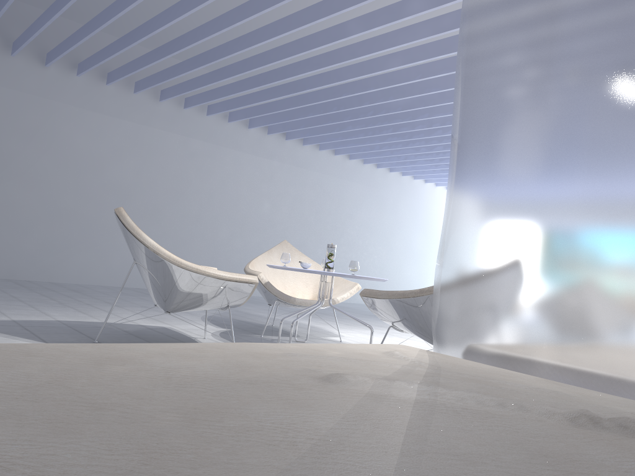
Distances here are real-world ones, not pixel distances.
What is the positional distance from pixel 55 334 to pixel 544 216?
109 inches

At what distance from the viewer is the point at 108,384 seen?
619 millimetres

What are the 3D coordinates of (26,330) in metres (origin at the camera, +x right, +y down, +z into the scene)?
(-1.66, 0.52, 3.13)

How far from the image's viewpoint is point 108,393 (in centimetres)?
58

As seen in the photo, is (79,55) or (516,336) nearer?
(516,336)

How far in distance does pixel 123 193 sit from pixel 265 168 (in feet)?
7.28

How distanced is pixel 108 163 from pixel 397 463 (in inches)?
274

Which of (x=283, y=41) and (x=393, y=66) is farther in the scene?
(x=283, y=41)

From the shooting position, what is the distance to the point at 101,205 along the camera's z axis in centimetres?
677

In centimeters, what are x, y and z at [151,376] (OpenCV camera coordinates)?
(-21, 17, 68)

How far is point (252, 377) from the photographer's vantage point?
0.72m

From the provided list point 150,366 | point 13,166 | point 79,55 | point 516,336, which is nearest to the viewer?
point 150,366

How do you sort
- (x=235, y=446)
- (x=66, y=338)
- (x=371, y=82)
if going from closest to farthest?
1. (x=235, y=446)
2. (x=66, y=338)
3. (x=371, y=82)

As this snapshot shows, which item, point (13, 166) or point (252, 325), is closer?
point (252, 325)

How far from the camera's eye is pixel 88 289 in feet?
19.9

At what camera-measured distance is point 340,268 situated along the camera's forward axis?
9.45 metres

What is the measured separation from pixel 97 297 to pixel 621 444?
5354mm

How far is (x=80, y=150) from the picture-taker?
21.6ft

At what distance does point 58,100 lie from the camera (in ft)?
21.0

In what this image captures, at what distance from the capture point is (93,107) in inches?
263

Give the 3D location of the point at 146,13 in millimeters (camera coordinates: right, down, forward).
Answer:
(-1865, -2455, 6005)

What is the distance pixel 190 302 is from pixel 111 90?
188 inches

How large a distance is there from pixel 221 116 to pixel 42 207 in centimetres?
271
